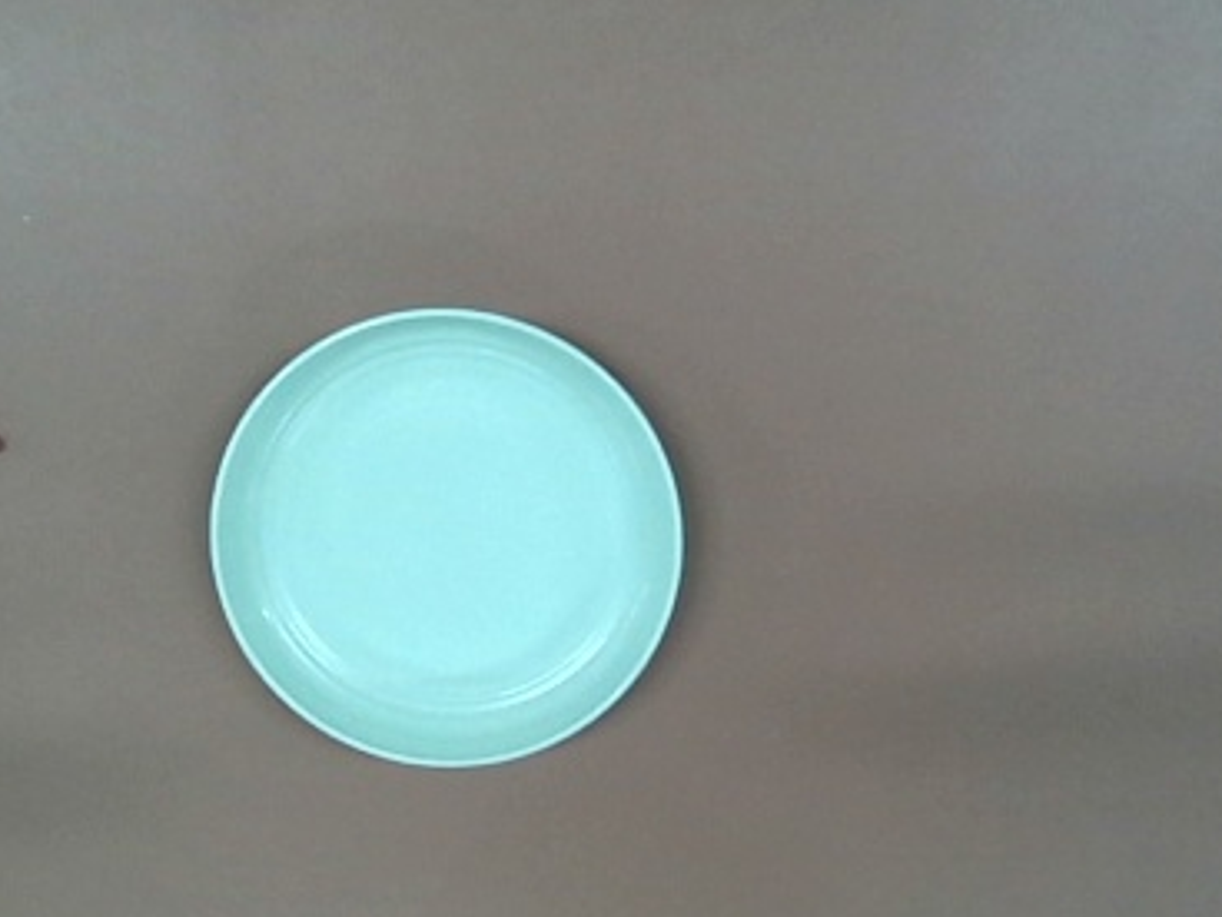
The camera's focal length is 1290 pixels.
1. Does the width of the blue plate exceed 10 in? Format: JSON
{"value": false}
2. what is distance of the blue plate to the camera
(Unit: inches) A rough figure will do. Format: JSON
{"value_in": 22}
